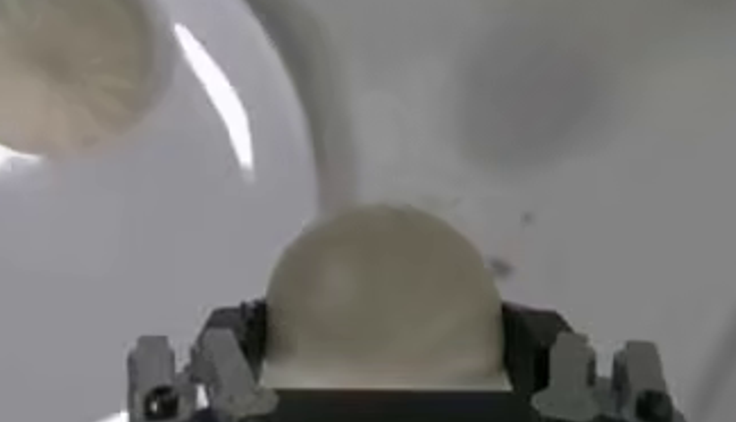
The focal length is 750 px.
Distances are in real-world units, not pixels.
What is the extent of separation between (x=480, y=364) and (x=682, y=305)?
1.045ft

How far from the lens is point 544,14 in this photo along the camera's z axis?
1.416ft

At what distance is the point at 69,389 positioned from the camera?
399 mm

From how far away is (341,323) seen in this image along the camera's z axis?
0.716 ft

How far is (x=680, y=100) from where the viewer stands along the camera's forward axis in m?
0.469

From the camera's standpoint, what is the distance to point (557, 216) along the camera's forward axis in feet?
1.524

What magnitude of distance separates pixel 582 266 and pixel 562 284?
1.8 centimetres

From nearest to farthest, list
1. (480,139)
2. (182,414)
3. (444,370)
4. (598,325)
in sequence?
(182,414) < (444,370) < (480,139) < (598,325)

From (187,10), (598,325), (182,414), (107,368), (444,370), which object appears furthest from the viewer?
(598,325)

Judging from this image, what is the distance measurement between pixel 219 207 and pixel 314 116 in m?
0.072

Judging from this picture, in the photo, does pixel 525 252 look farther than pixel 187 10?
Yes

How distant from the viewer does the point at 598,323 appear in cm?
49.0

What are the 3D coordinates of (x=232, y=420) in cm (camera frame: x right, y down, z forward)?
(-2.7, 4.2, 15.2)

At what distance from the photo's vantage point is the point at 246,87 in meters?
0.377

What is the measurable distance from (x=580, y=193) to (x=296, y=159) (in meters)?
0.183

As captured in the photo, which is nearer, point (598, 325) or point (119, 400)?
point (119, 400)

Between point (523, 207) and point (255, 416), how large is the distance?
1.079ft

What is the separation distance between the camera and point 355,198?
1.397 ft

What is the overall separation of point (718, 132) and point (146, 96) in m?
0.355

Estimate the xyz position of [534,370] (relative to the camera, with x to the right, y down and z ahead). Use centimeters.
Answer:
(4.4, 4.2, 20.2)

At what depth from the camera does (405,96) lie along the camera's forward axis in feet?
1.378

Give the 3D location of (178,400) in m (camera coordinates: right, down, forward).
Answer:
(-0.040, 0.039, 0.158)

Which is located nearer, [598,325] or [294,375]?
[294,375]
